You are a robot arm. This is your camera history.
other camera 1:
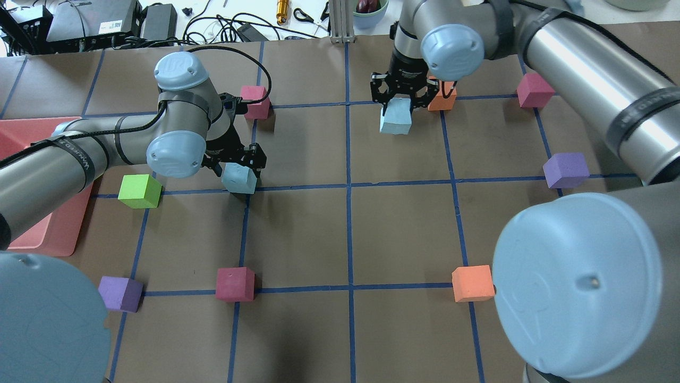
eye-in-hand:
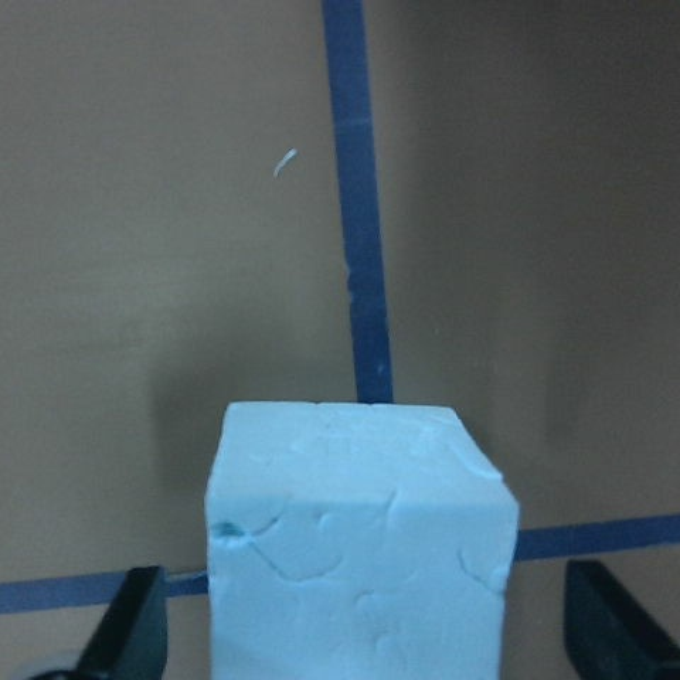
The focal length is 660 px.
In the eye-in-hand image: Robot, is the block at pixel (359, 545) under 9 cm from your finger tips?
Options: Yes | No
Yes
